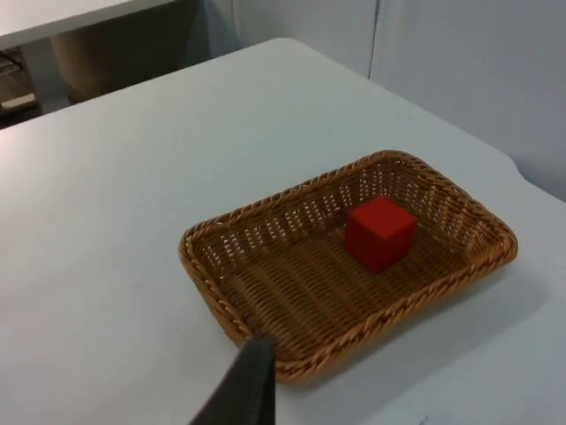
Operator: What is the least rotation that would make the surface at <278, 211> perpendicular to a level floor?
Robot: 14 deg.
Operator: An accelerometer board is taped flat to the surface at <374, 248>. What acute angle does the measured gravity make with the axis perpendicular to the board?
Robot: 90 deg.
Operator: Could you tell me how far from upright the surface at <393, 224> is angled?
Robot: 89 deg.
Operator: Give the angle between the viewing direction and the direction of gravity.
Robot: 48 deg.
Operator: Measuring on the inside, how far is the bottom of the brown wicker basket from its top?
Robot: 5.1cm.
